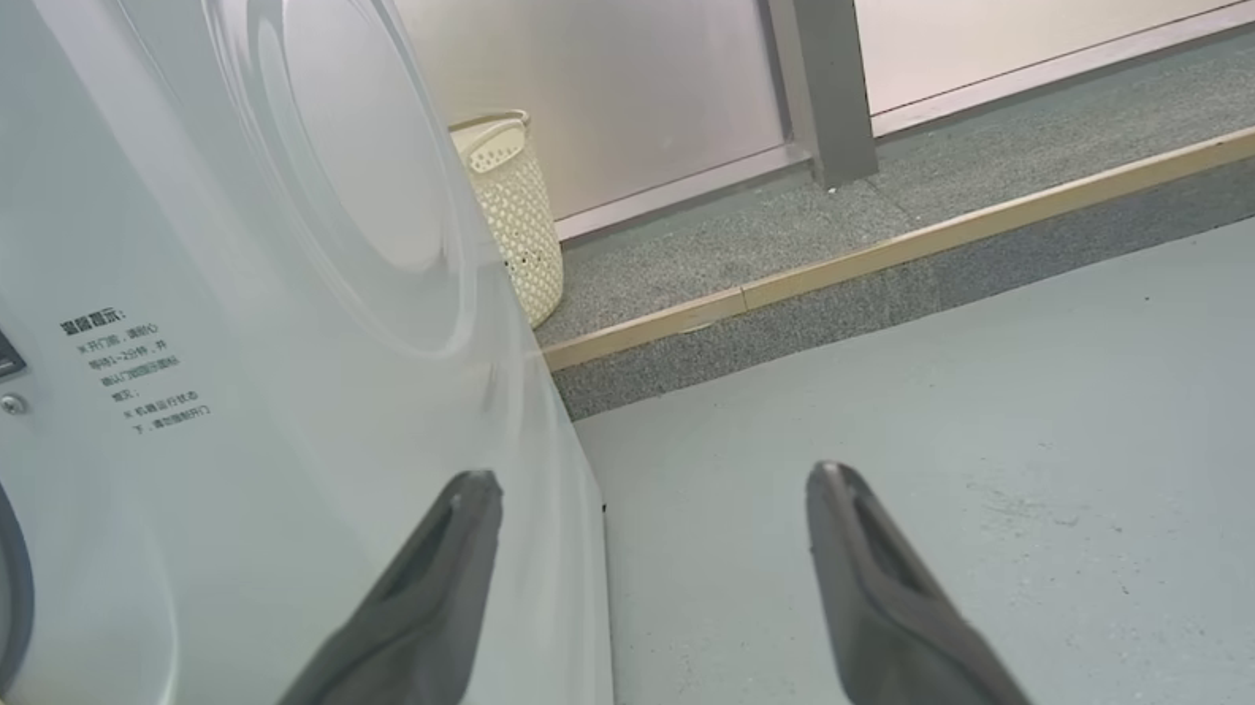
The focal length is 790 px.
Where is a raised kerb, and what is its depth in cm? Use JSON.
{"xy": [1070, 194], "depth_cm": 96.4}
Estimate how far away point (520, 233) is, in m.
1.00
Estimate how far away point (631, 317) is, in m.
1.03
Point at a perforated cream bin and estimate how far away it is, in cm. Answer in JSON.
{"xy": [514, 208], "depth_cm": 98.0}
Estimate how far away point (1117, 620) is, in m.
0.59
